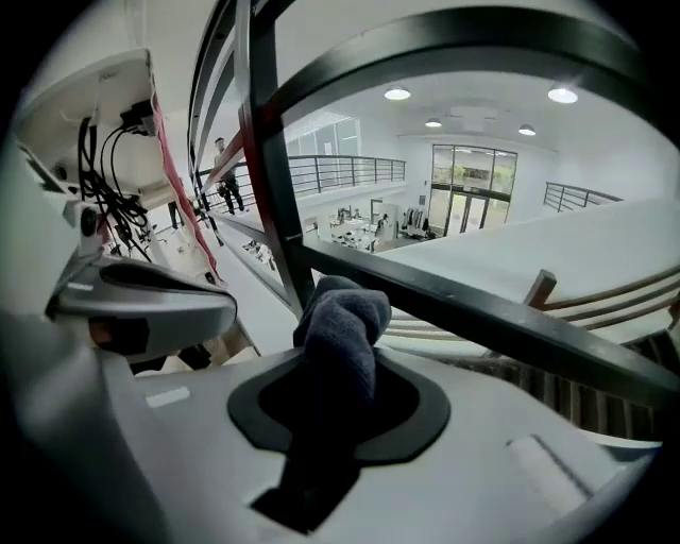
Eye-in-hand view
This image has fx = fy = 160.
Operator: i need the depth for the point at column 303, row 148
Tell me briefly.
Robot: The range from the camera to the point at column 303, row 148 is 5.53 m.
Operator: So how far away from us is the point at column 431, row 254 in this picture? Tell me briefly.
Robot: The distance between the lens and the point at column 431, row 254 is 1.53 m.
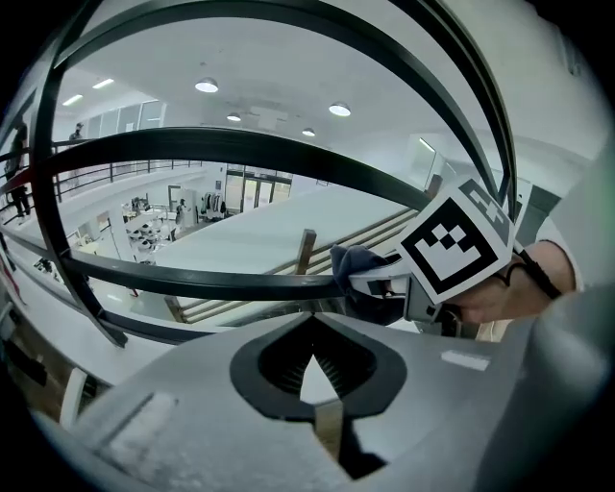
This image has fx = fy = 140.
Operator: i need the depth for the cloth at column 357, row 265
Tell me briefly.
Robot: The range from the camera to the cloth at column 357, row 265 is 0.21 m.
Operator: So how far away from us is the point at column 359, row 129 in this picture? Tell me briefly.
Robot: The distance between the lens and the point at column 359, row 129 is 3.69 m.
